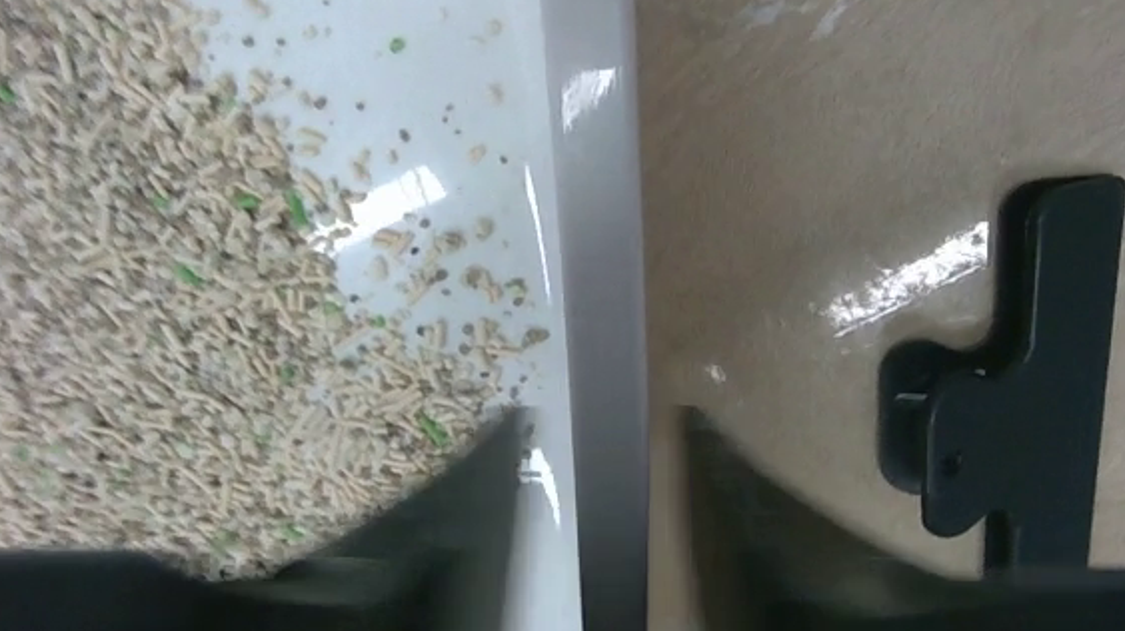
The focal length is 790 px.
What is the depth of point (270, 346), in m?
0.186
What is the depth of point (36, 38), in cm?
16.6
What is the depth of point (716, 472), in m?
0.109
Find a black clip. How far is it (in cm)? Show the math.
Location: (990, 426)
Edge pixels: (978, 520), (1012, 194)
Size in the image = √((1012 - 978)² + (520 - 194)²) = 328 px
Real size ≈ 6.8 cm
Depth = focal length · real size / size in the image = 790 · 6.8 / 328 = 16.4 cm
